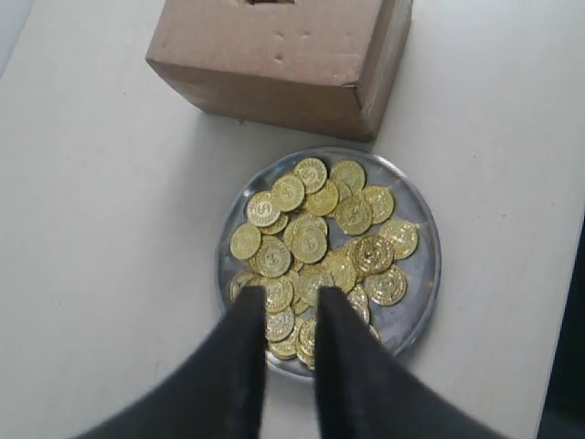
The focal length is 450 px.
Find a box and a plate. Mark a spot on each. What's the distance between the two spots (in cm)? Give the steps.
Box: at (302, 64), depth: about 33.6 cm
Plate: at (400, 324), depth: about 36.4 cm
Difference in the image plane: about 21.6 cm
Depth difference = 36.4 - 33.6 = 2.8 cm
Straight-line distance = sqrt(difference in the image plane^2 + depth difference^2) = sqrt(21.6^2 + 2.8^2) = 21.8 cm
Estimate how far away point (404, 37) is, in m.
0.41
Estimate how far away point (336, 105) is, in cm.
35.3
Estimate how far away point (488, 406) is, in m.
0.33
